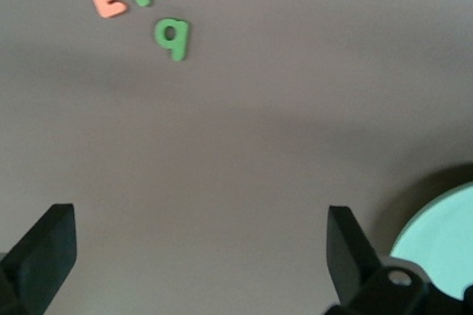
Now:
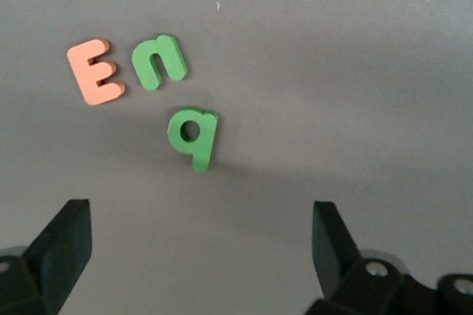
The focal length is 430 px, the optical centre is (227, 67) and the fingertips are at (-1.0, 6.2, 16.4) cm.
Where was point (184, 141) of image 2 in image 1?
[166, 40]
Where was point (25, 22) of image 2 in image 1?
out of view
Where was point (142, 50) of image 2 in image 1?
out of view
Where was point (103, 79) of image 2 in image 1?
out of view
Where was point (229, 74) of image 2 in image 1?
out of view
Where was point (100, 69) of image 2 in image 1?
out of view
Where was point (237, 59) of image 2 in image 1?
out of view
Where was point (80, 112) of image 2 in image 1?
[96, 22]
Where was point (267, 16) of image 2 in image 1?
out of view
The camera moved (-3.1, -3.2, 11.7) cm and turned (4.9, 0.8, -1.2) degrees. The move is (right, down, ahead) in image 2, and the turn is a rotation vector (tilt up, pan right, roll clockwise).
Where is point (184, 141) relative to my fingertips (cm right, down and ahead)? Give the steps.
Match in image 1: (166, 40)
Lens distortion: small
With the camera's turn undone = (166, 40) rotated by (-4.9, -0.8, 1.2) degrees = (160, 75)
Shift in y = 75 - 141 = -66 px
Pixels from centre = 75 - 67 = 8 px
Depth = (focal length * move down - pixels from centre * move ahead) / shift = (430 * (-3.2) - 8 * 11.7) / (-66) = (-1376 - 93.6) / (-66) = -1469.6 / (-66) = 22.3 cm
Right of the camera = (x - centre x) * depth / focal length = (184 - 227) * 22.3 / 430 = -2.2 cm
Down from the camera = (y - centre y) * depth / focal length = (141 - 67) * 22.3 / 430 = 3.8 cm
Offset = (right, down, depth) - fingertips = (-2.2, 3.8, 22.3) - (-1.0, 6.2, 16.4) = (-1.2, -2.4, 5.9) cm
Between the fingers? no
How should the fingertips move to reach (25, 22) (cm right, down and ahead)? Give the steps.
Match in image 1: out of view, so can't triangulate
Estimated depth: about 22.3 cm
Right of the camera = (x - centre x) * depth / focal length = (25 - 227) * 22.3 / 430 = -10.5 cm
Down from the camera = (y - centre y) * depth / focal length = (22 - 67) * 22.3 / 430 = -2.3 cm
Offset = (right, down, depth) - fingertips = (-10.5, -2.3, 22.3) - (-1.0, 6.2, 16.4) = (-9.5, -8.5, 5.9) cm
Between the fingers? no
